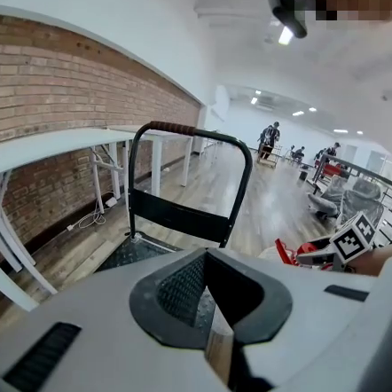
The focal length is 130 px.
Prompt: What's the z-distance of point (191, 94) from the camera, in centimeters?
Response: ~207.4 cm.

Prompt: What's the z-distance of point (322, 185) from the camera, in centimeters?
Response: ~275.2 cm.

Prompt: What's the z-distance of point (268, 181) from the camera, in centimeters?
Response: ~270.2 cm.

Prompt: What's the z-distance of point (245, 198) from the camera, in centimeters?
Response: ~186.2 cm.

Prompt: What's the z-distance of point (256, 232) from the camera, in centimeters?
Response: ~124.2 cm.

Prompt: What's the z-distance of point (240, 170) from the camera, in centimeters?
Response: ~303.2 cm.

